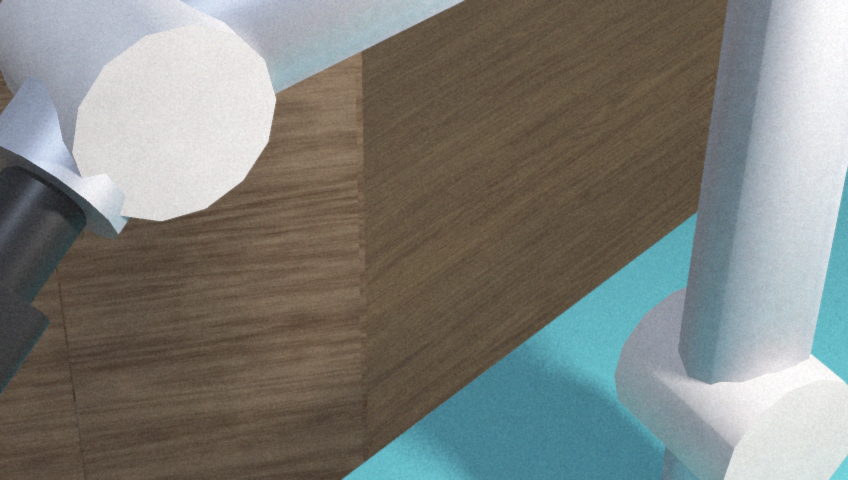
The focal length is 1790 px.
> What depth does the camera see the surface at (371, 467) at?
roughly 1.26 meters
> What depth does the camera see the surface at (650, 462) at?
roughly 1.26 meters
> What depth does the camera see the surface at (840, 189) at?
roughly 0.98 meters
> What depth does the camera see the surface at (491, 358) at?
roughly 2.44 meters
